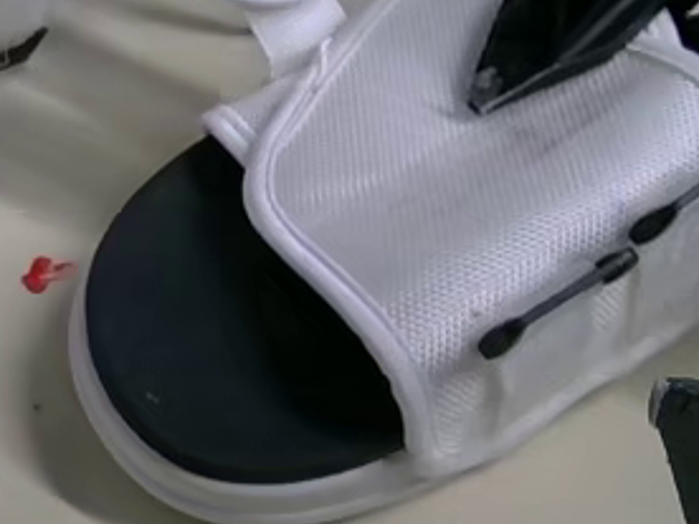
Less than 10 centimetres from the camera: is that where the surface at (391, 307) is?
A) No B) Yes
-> A
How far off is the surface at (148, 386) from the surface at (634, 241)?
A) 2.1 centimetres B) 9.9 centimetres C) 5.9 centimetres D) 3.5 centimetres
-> B
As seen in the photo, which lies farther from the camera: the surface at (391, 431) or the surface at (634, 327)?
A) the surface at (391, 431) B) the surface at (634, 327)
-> B
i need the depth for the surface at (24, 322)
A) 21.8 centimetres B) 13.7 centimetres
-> A
